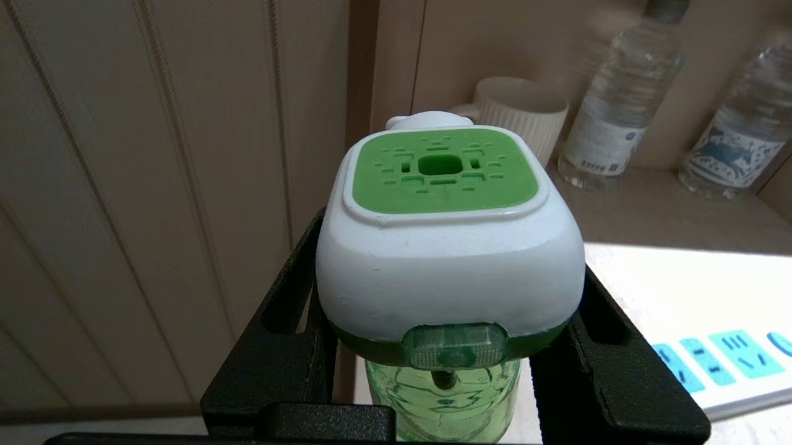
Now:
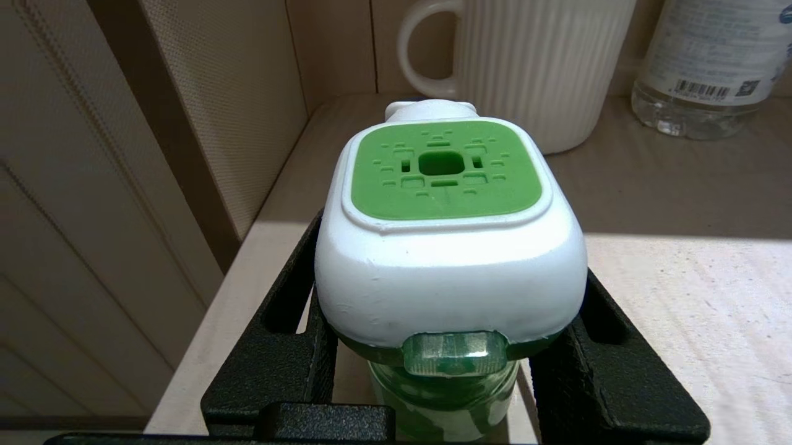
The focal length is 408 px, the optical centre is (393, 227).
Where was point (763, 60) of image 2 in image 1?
[619, 155]
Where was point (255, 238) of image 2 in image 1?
hidden
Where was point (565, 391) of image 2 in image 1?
on the gripper
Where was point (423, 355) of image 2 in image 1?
moved
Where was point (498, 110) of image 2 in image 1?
hidden
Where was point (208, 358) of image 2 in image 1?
hidden
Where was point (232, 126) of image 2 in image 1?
hidden
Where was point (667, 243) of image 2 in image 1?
hidden
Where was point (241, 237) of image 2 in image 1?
hidden
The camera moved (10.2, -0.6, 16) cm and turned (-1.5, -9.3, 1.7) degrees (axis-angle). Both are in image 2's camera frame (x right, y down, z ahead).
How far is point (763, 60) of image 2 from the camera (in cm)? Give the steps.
Same point in image 1: (619, 155)
Lens distortion: small
Without the rotation = (619, 155) rotated by (1.5, 9.3, -1.7) degrees = (714, 126)
Disparity in y = 126 - 60 = 66 px
Pixels from centre = 126 - 227 = -101 px
Depth = (focal length * move down - pixels from centre * move ahead) / disparity = (408 * (-0.6) - (-101) * 16) / 66 = (-244.8 - (-1616)) / 66 = 1371.2 / 66 = 20.8 cm
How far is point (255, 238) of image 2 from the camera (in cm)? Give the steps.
Same point in image 1: hidden, so can't triangulate
Depth by eye ~ 18.5 cm
